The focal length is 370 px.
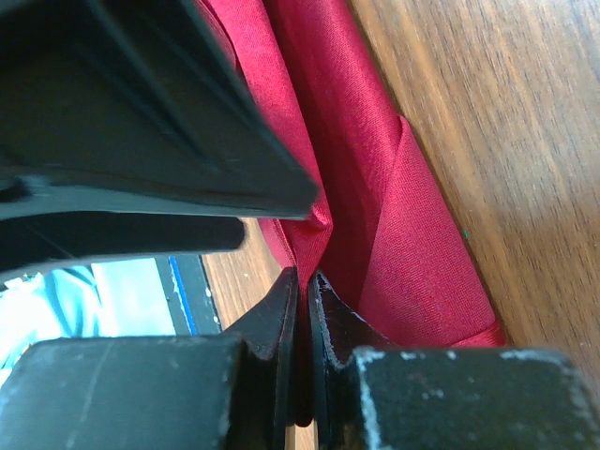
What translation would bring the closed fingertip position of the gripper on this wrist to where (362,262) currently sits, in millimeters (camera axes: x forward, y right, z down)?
(-11, 22, -6)

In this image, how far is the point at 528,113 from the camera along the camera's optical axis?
103 millimetres

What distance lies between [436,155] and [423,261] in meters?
0.037

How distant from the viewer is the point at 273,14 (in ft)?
0.513

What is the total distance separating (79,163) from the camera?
7.9 cm

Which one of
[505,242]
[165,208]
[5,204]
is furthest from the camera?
[505,242]

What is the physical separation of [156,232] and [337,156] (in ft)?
0.254

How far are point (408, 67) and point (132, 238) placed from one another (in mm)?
119

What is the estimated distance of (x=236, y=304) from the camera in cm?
27.9

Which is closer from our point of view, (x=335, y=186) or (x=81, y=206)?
(x=81, y=206)

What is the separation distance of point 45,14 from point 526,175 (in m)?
0.125

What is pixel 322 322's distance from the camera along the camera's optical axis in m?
0.090

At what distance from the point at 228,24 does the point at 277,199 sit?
0.087 m

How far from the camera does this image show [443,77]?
12.0cm

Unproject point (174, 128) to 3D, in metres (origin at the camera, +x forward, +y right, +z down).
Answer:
(0.093, -0.033, -0.026)

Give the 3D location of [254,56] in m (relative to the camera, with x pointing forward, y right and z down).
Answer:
(0.142, -0.021, -0.067)

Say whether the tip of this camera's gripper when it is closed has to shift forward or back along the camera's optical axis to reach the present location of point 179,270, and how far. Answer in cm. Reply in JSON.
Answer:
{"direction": "forward", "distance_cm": 20.4}

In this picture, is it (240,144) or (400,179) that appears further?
(400,179)

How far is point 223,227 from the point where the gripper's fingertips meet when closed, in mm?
42

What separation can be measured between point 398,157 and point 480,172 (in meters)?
0.026

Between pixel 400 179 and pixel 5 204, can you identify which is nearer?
pixel 5 204

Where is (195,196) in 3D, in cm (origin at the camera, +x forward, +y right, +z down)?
(9.3, -2.8, -0.9)

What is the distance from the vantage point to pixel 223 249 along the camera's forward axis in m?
0.160

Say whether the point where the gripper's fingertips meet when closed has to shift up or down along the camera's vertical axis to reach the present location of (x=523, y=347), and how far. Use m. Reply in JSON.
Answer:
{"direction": "down", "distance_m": 0.020}

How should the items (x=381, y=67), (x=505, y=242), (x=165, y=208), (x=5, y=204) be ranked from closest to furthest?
(x=5, y=204), (x=165, y=208), (x=505, y=242), (x=381, y=67)

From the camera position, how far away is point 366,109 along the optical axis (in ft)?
0.427

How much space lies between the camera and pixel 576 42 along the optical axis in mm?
92
